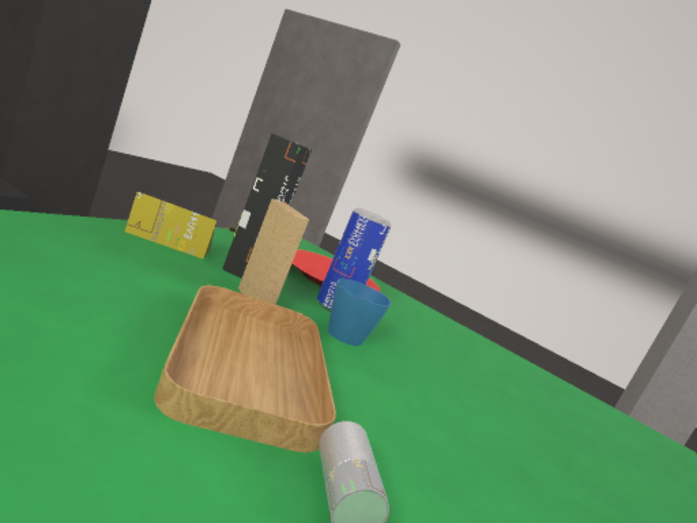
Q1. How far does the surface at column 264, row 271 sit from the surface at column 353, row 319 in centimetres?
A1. 10.9 cm

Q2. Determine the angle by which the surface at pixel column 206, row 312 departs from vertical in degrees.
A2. 90°

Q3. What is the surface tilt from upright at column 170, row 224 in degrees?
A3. 0°

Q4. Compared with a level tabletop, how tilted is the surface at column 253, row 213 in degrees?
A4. 90°

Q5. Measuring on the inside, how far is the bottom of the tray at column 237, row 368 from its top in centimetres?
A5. 2.0 cm

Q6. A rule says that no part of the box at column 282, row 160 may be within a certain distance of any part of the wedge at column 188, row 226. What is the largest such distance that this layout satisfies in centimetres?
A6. 3.0 cm

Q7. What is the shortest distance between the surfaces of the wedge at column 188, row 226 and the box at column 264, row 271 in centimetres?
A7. 8.4 cm

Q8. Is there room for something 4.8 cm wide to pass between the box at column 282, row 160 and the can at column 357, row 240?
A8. yes

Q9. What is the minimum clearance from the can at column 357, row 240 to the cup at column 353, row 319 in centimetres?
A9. 2.6 cm

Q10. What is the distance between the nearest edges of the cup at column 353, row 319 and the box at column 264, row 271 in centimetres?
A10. 5.7 cm

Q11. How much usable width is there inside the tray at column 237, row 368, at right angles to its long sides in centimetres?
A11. 11.8 cm

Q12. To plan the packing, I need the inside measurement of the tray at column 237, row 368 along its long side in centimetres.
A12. 19.3 cm

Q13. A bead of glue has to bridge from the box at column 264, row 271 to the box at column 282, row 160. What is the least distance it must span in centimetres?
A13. 2.9 cm

